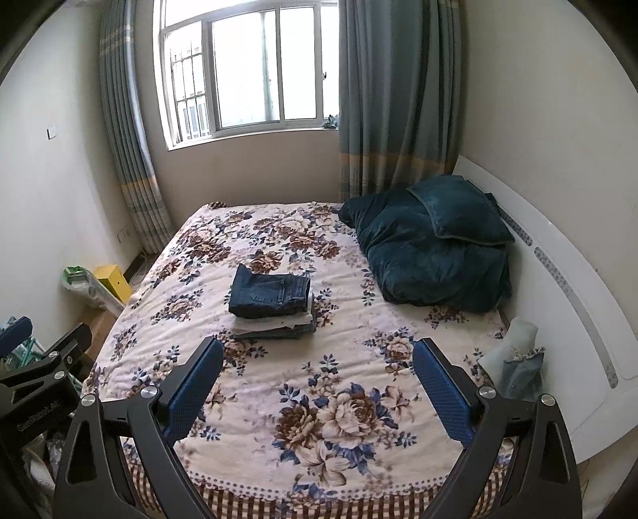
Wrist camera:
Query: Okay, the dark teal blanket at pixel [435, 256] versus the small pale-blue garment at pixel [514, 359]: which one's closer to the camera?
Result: the small pale-blue garment
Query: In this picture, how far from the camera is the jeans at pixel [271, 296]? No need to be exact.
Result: That's 81 cm.
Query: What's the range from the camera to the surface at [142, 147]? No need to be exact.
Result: 138 cm, roughly.
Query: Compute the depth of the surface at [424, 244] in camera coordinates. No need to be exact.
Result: It's 91 cm away.
